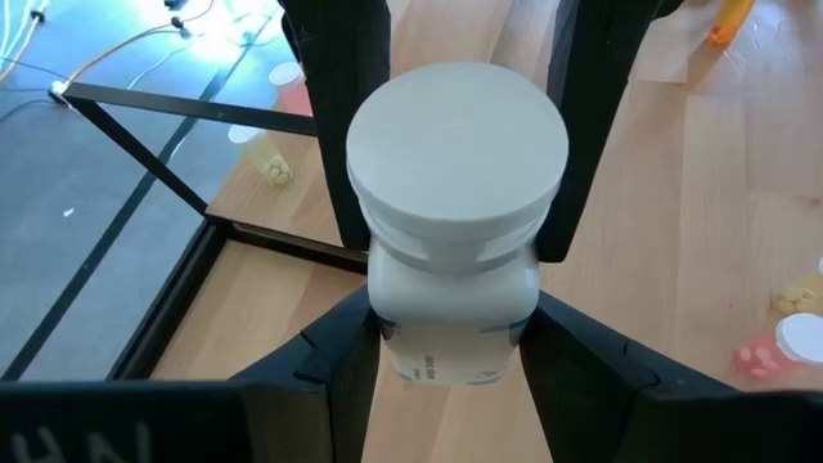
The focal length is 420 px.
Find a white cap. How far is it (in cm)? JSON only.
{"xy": [457, 142], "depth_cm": 6.7}
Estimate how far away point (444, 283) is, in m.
0.079
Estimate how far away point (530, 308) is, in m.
0.085
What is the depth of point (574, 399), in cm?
7.7
